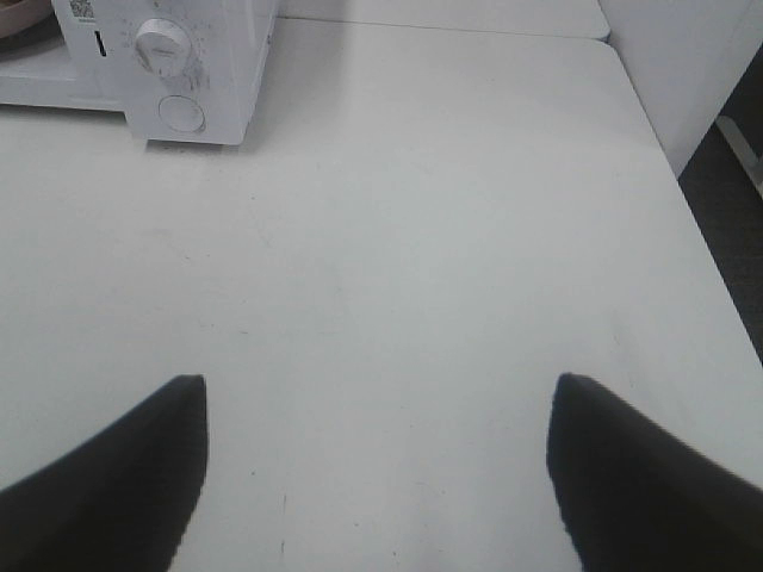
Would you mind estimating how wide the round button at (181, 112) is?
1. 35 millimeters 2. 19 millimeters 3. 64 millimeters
1. 35 millimeters
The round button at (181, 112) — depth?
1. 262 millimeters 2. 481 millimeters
2. 481 millimeters
